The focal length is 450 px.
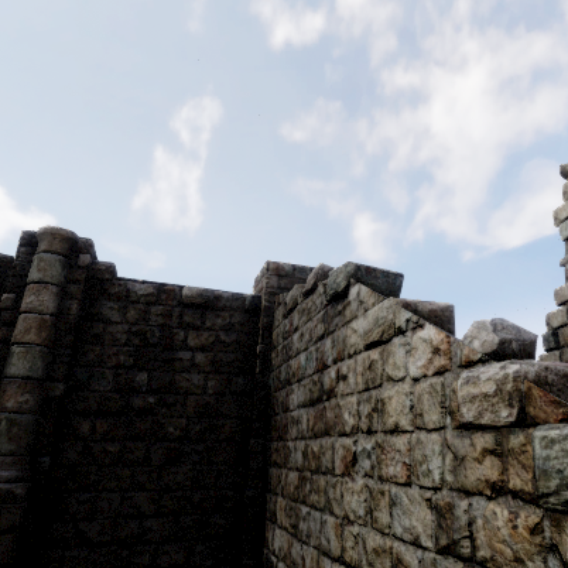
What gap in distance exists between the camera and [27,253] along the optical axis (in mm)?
9299

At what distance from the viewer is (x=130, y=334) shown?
9526 millimetres

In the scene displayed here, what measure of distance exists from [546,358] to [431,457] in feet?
22.1

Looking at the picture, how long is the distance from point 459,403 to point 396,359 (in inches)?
45.9

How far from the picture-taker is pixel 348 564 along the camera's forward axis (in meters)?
4.61

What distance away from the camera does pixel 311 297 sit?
7554 mm

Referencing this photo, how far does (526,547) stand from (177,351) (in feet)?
26.3

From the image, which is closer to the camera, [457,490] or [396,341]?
[457,490]

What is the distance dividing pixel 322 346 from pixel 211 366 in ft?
12.8

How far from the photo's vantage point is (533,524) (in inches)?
100

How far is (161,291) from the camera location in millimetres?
10011

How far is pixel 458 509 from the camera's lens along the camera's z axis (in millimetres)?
3180

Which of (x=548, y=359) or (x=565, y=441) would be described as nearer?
(x=565, y=441)

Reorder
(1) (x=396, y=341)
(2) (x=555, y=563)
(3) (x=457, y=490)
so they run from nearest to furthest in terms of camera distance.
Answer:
(2) (x=555, y=563) < (3) (x=457, y=490) < (1) (x=396, y=341)

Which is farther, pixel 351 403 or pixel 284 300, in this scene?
pixel 284 300

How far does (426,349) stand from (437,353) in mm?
181

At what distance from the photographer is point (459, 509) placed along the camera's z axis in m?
3.17

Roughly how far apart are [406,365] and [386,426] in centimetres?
68

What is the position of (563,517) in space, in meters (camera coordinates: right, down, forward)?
(1.60, 1.34, 2.37)

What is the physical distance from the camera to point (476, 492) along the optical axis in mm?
3041

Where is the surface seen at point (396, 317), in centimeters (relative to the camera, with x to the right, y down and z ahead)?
(118, 37, 464)

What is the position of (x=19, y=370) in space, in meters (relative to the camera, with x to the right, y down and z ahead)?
(-4.71, 1.60, 8.18)

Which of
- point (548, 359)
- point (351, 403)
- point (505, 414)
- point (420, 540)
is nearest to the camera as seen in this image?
point (505, 414)
